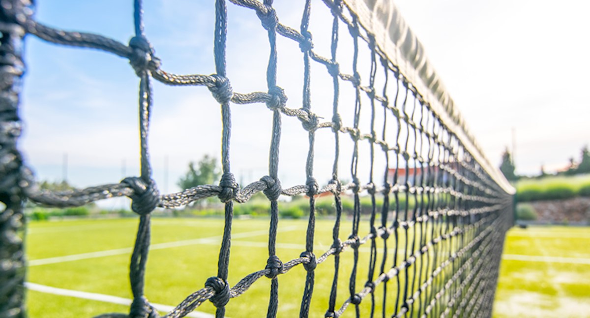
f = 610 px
What depth does the camera see the net knot at column 142, row 55 at?
Depth: 7.7 in.
How far is the spot at column 4, row 59 from where the picture was taken?
The spot at column 4, row 59 sits about 7.2 in away.
Would the spot at column 15, row 162 be more than 3 in from the camera in this shot? Yes or no?
Yes.
How far from the camera would you say the spot at column 15, row 14 is?
It's 7.3 in away.
Depth reading at the spot at column 7, row 164?
I'd estimate 7.2 in.
Please give distance of the net knot at column 142, row 55 from the spot at column 15, row 162.
My estimate is 2.0 in.
